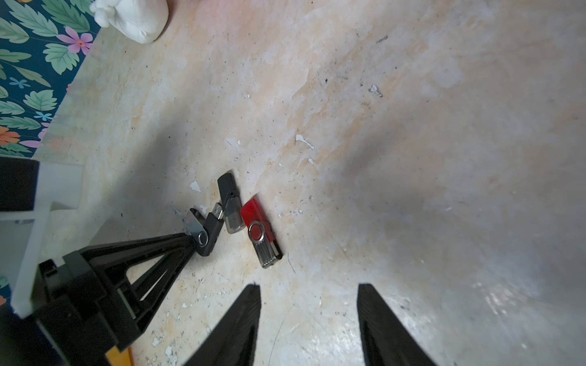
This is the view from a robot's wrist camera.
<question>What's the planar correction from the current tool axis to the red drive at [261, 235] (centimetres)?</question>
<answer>left: 3.7 cm, down: 2.9 cm</answer>
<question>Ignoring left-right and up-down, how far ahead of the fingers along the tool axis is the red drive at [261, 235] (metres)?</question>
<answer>0.074 m</answer>
